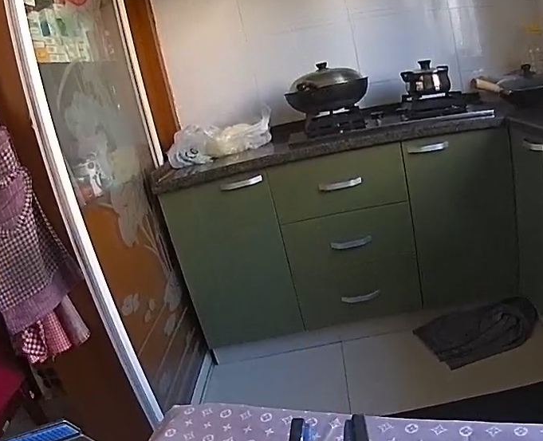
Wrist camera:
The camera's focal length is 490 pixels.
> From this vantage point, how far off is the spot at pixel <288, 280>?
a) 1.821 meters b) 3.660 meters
a) 1.821 meters
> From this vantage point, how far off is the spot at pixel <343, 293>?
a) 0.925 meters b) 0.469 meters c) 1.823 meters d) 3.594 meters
c) 1.823 meters
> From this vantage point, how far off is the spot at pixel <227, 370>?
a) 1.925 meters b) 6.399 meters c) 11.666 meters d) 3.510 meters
a) 1.925 meters
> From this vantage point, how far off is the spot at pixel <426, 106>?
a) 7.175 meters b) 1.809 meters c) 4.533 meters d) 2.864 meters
b) 1.809 meters
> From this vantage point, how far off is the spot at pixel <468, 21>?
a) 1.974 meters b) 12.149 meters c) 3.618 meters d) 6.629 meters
a) 1.974 meters
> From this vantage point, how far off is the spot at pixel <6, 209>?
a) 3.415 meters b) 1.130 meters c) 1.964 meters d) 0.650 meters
b) 1.130 meters
